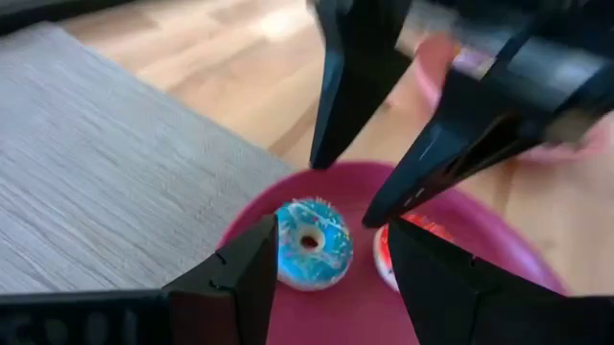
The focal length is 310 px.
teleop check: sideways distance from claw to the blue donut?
Probably 0.8 centimeters to the left.
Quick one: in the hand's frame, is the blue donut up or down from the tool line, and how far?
A correction of 3.6 centimeters down.
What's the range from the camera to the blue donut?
Roughly 15.8 centimeters.
